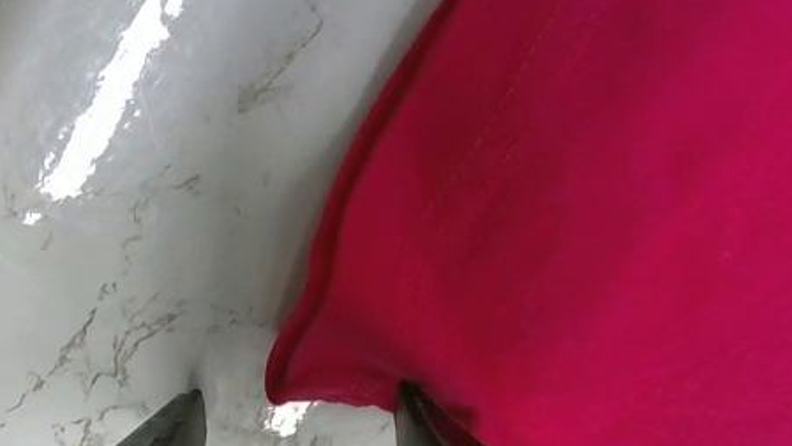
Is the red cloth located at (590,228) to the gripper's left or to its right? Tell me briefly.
Horizontally, the red cloth located at (590,228) is offset from the gripper to the right.
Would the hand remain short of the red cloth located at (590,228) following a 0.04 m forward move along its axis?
no
